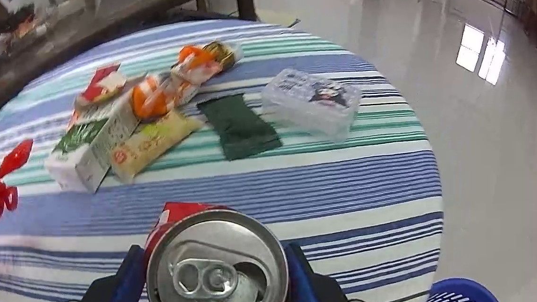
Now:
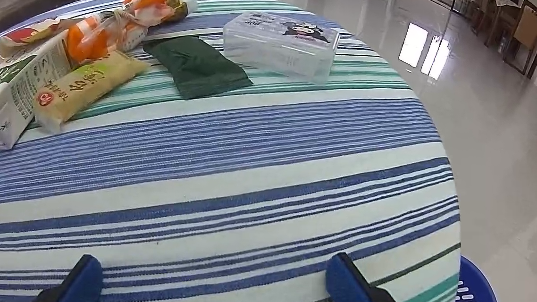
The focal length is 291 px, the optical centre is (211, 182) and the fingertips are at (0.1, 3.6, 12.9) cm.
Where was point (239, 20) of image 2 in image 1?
[274, 83]
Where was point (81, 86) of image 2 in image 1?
[147, 147]
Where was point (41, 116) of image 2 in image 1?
[116, 169]
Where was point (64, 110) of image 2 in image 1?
[135, 167]
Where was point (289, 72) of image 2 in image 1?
[315, 131]
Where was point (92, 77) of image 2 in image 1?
[156, 138]
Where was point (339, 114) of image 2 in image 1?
[349, 174]
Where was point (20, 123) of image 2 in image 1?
[100, 173]
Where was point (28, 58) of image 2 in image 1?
[102, 119]
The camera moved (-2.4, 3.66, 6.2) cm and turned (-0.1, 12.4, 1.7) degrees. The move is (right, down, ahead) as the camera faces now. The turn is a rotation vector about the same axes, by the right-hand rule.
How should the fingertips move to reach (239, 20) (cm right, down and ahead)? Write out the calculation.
In image 1: (274, 83)
Lens distortion: too large to triangulate
Depth by eye ≈ 21.3 cm
Right of the camera ≈ 2.3 cm
Down from the camera ≈ -13.4 cm
From the fingertips = (right, down, depth) - fingertips = (2.3, -13.4, 21.3) - (0.1, 3.6, 12.9) = (2.2, -17.0, 8.4) cm
Would closing now pinch that exact spot? no
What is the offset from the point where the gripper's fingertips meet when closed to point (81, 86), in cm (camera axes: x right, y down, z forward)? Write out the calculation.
In image 1: (147, 147)
Lens distortion: too large to triangulate
Depth by eye ≈ 18.0 cm
Right of the camera ≈ -9.0 cm
Down from the camera ≈ -6.7 cm
From the fingertips = (right, down, depth) - fingertips = (-9.0, -6.7, 18.0) - (0.1, 3.6, 12.9) = (-9.1, -10.3, 5.1) cm
Would closing now pinch that exact spot? no
